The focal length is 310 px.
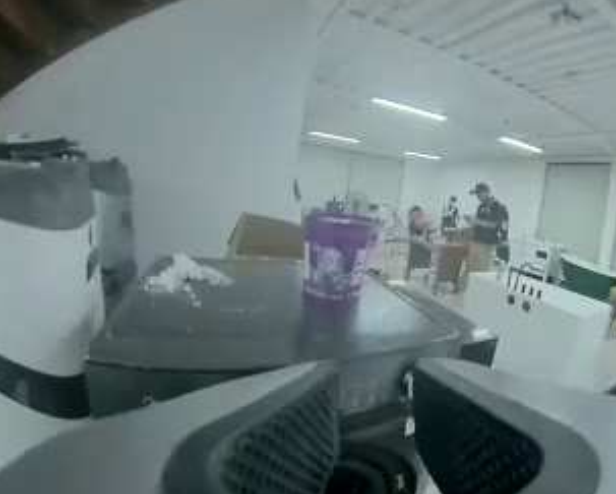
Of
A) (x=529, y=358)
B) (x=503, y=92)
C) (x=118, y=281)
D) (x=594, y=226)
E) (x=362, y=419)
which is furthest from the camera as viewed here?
(x=594, y=226)

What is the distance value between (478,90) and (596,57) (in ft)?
5.081

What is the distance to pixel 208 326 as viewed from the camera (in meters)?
0.495

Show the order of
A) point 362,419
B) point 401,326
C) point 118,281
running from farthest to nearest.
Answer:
point 118,281 > point 401,326 > point 362,419

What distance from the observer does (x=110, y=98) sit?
1.370m

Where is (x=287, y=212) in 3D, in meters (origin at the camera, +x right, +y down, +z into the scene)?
(-0.123, -0.203, 1.824)

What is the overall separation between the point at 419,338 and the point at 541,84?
369.6 centimetres

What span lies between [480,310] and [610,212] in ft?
10.949

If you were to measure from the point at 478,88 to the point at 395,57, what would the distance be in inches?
46.39

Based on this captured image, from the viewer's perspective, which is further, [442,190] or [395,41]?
[442,190]

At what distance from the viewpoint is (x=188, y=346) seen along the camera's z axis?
1.400 feet

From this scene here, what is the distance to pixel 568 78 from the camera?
7.057 feet

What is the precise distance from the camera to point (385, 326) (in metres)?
0.544

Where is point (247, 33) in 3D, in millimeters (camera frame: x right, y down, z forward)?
(-387, -1169, 1496)

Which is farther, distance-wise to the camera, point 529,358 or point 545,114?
point 545,114

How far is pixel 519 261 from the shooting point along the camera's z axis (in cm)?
478.7

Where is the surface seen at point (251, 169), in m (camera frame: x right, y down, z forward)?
(-0.323, -0.422, 1.688)

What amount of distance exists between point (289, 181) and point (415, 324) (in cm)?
137.4

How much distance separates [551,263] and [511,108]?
295.3 cm

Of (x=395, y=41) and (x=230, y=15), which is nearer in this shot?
(x=230, y=15)

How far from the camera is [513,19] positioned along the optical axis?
163.8 cm

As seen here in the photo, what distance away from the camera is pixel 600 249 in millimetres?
3750

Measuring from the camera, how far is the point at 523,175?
4590 mm
